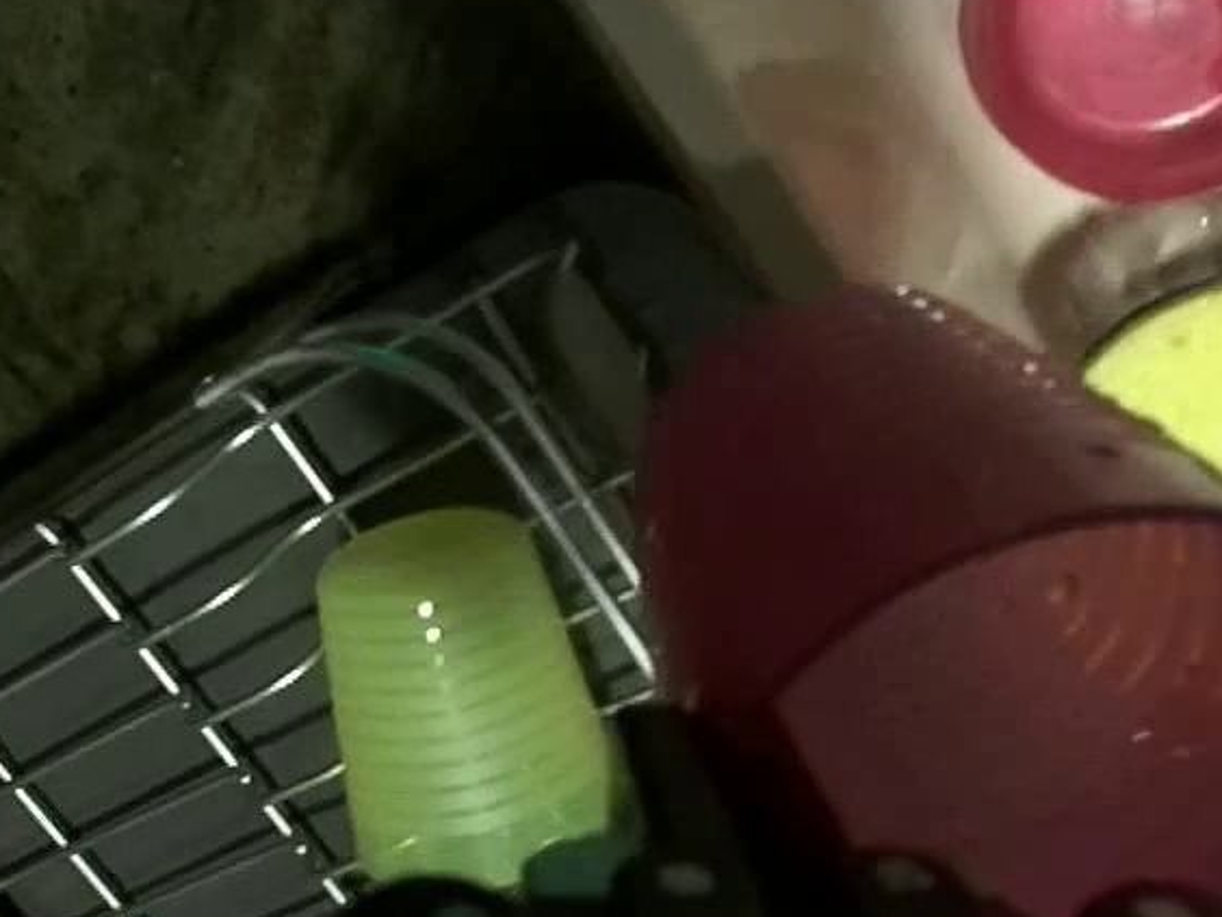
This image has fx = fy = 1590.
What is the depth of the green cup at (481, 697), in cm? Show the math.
Real size ≈ 6.5 cm
Opposite edges: (337, 722), (582, 680)
Size in pixels = √((582 - 337)² + (722 - 680)²) = 249 px
Distance = focal length · real size / size in pixels = 1590 · 6.5 / 249 = 41.5 cm
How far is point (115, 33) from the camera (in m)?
0.454
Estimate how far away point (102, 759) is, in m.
0.545
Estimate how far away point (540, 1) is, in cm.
41.7
